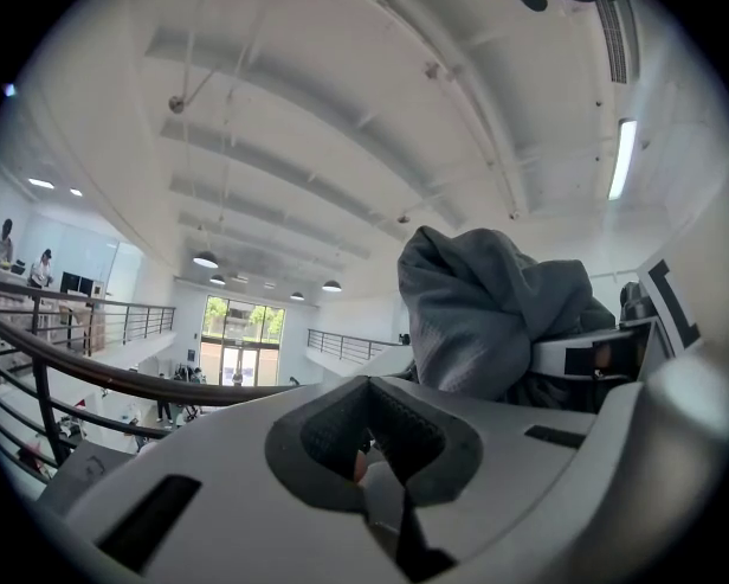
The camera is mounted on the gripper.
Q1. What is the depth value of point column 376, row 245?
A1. 16.8 ft

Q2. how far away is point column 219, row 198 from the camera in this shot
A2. 9.8 ft

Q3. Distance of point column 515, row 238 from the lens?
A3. 8.9 ft

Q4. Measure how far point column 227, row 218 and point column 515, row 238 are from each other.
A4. 20.8 ft

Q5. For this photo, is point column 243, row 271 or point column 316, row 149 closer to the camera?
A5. Point column 316, row 149

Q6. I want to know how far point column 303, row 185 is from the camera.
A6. 9.2 ft

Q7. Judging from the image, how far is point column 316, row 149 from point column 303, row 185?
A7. 2.4 ft

